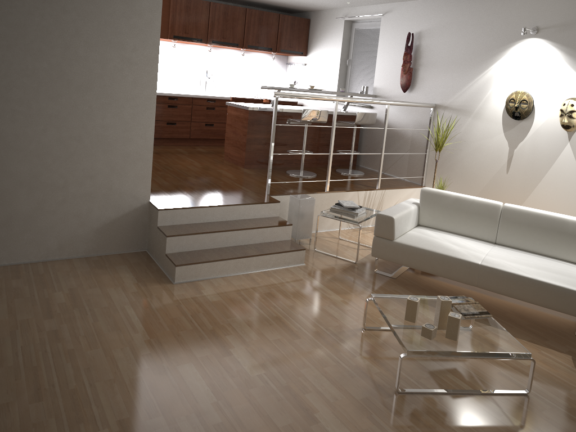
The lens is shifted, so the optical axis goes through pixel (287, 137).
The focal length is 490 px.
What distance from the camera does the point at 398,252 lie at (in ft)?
13.5

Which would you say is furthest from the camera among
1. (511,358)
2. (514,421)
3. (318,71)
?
(318,71)

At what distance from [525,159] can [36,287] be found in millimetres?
4615

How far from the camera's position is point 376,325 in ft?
11.3

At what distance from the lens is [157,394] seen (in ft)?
8.22

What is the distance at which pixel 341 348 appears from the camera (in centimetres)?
310

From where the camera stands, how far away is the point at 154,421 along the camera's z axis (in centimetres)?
231

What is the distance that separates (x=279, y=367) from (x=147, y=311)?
1039 mm

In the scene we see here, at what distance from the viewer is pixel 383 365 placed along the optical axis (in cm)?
296

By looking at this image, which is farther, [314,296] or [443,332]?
[314,296]

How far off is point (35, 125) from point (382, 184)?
3953 mm

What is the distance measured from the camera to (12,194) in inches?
149

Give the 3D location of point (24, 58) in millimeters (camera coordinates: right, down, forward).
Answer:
(-1973, -587, 3687)

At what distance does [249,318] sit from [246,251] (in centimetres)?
89

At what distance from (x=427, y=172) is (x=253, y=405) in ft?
14.1

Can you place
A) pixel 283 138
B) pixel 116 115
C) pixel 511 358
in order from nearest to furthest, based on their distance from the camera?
pixel 511 358
pixel 116 115
pixel 283 138

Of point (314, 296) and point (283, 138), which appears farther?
point (283, 138)

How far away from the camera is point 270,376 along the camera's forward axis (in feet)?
8.99

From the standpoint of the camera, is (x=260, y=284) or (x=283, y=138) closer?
(x=260, y=284)

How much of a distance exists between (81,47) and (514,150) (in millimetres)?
4315

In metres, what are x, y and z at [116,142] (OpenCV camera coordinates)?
(-1.44, 0.05, 4.14)

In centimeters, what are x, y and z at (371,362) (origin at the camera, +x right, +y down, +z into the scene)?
(50, 136, 297)

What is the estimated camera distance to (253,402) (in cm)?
251
